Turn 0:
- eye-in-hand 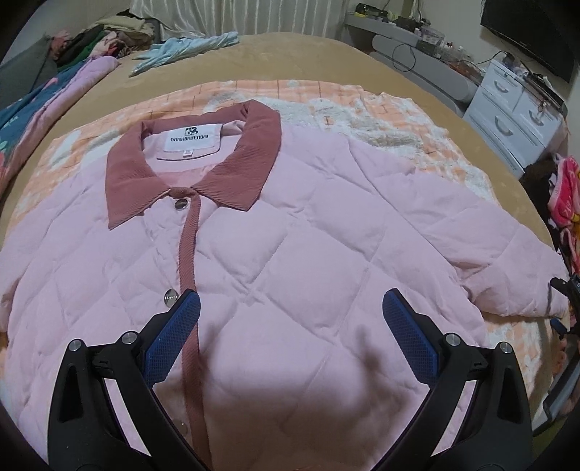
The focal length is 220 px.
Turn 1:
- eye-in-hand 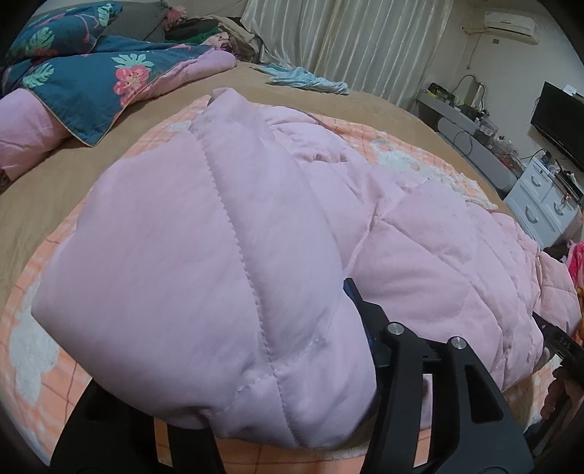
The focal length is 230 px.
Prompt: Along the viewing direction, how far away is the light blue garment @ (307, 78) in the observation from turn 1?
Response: The light blue garment @ (307, 78) in the observation from turn 1 sits about 921 millimeters away.

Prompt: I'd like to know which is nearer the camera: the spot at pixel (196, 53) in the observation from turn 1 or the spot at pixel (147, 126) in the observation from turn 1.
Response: Should be the spot at pixel (147, 126) in the observation from turn 1.

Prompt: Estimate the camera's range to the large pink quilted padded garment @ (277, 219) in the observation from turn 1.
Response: I'd estimate 68 millimeters.

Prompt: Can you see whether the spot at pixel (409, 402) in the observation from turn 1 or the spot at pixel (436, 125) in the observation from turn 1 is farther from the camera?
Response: It's the spot at pixel (436, 125) in the observation from turn 1.

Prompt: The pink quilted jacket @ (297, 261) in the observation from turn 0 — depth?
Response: Around 171 millimeters.

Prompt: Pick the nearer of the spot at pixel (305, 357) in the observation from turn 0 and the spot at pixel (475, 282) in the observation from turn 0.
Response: Going with the spot at pixel (305, 357) in the observation from turn 0.

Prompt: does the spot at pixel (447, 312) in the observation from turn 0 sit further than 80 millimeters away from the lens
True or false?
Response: true

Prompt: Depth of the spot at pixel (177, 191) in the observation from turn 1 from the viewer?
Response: About 62 millimeters.

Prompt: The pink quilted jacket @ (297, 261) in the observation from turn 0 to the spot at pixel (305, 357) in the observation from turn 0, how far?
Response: It's about 73 millimeters.

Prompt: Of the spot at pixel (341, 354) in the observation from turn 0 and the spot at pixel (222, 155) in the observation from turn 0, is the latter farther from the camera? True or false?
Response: true

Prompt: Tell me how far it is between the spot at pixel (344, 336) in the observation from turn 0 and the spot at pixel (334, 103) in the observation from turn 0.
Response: That's roughly 377 millimeters.

